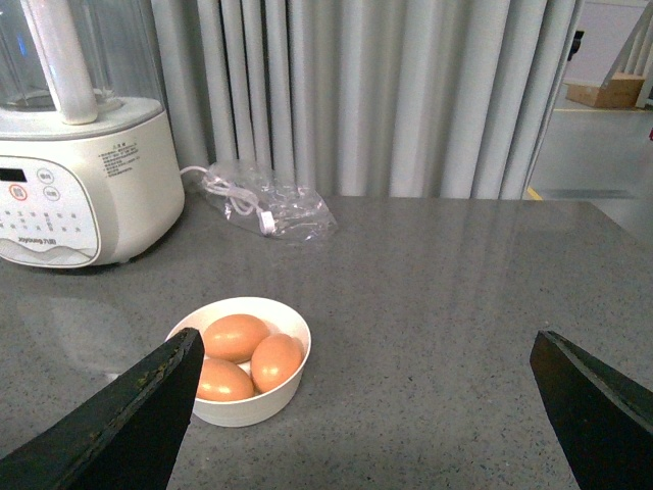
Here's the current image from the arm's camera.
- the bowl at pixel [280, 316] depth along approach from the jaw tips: 22.0 centimeters
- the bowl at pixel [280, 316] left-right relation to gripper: Left
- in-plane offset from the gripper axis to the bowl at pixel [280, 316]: 5.2 centimeters to the left, 17.3 centimeters down
